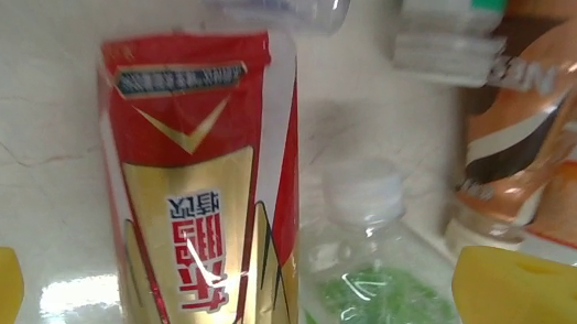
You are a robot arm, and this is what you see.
If the red-and-gold bottle at pixel (202, 215)'s image x-coordinate (increasing rightward) were mistakenly reported using the green-labelled bottle at pixel (372, 303)'s, would the value be too small or too large?
=> too large
Would a person facing the camera see the green-labelled bottle at pixel (372, 303) to the right of the red-and-gold bottle at pixel (202, 215)?
=> no
